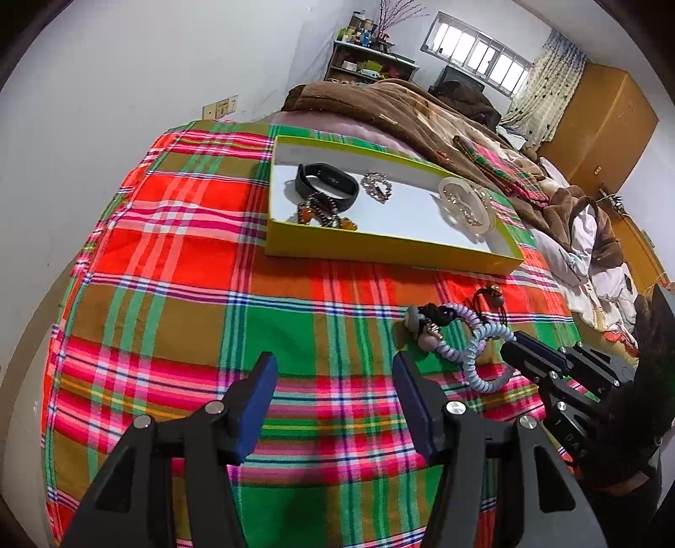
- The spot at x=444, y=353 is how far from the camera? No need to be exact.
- About 7 inches.
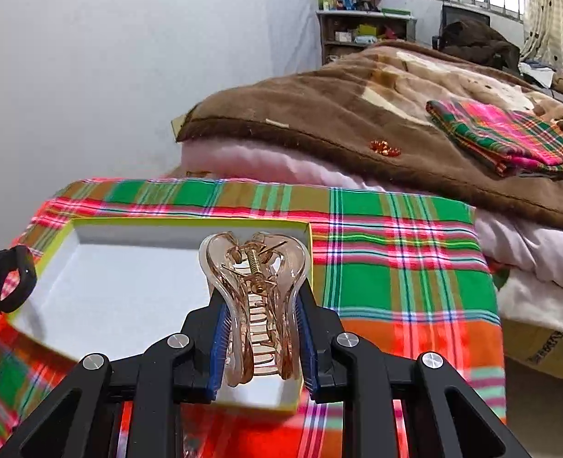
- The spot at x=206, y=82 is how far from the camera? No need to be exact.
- About 46 inches.
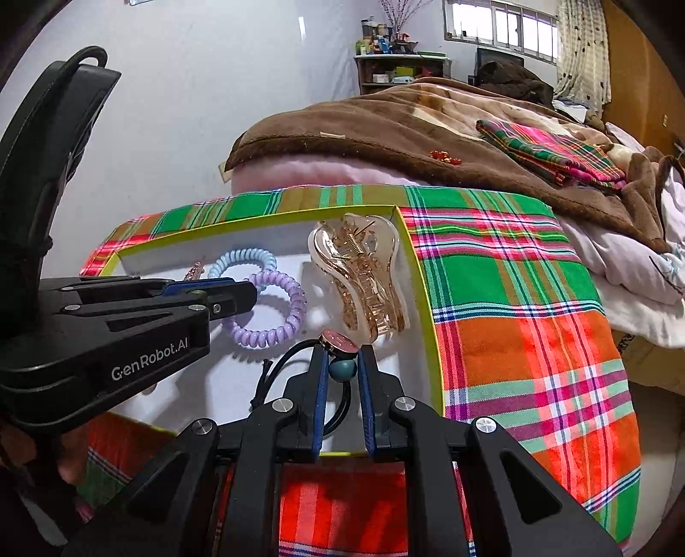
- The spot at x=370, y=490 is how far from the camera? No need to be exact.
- About 4 inches.
